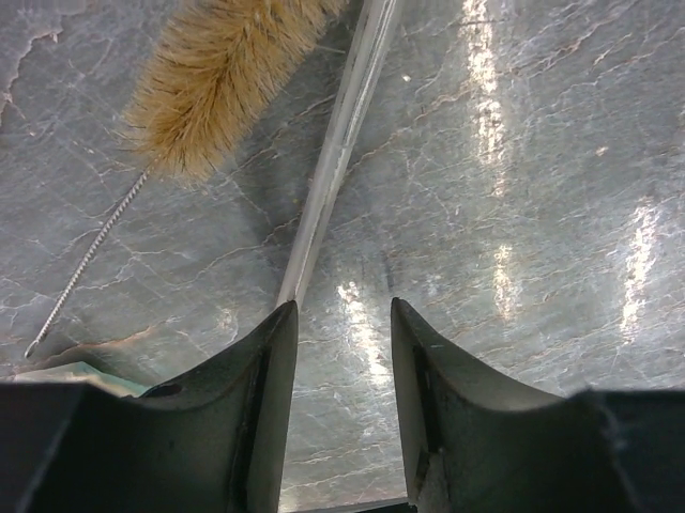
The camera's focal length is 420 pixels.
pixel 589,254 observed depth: 14.7 cm
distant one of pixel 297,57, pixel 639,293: pixel 639,293
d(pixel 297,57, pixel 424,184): 5.1 cm
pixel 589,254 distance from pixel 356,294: 8.3 cm
